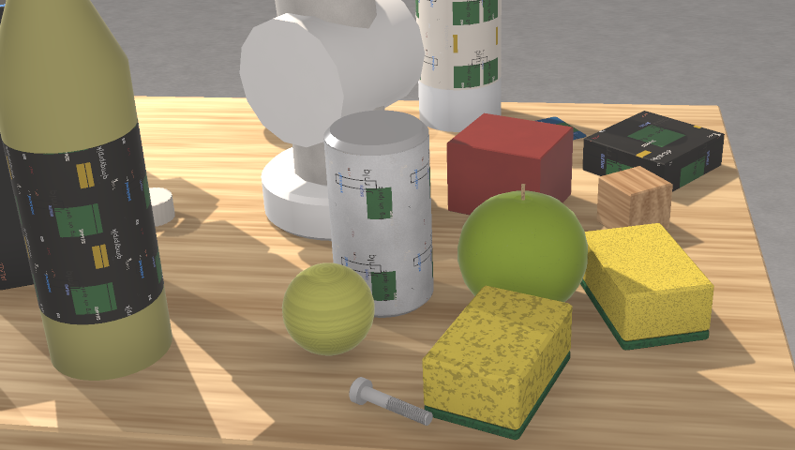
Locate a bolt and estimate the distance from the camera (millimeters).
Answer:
(386, 401), 617 millimeters

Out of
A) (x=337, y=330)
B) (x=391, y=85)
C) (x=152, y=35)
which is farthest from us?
(x=152, y=35)

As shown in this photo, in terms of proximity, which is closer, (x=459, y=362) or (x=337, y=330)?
(x=459, y=362)

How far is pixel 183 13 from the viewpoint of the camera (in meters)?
3.624

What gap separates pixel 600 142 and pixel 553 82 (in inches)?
80.95

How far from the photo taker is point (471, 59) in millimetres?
960

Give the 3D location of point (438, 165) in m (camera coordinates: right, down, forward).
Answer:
(0.034, -0.050, 0.927)

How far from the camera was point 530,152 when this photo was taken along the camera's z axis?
800mm

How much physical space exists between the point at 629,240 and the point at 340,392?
8.48 inches

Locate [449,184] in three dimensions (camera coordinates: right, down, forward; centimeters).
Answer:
(4.0, -3.1, 83.8)

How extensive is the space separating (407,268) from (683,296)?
0.171 m

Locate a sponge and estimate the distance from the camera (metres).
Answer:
(498, 361), 0.597 metres

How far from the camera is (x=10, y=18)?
583mm

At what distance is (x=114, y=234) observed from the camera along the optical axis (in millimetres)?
629

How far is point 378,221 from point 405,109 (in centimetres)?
38.4

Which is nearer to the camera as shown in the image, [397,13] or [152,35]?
[397,13]

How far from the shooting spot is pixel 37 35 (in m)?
0.578

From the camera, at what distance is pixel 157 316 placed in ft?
2.212

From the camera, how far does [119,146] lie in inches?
24.18
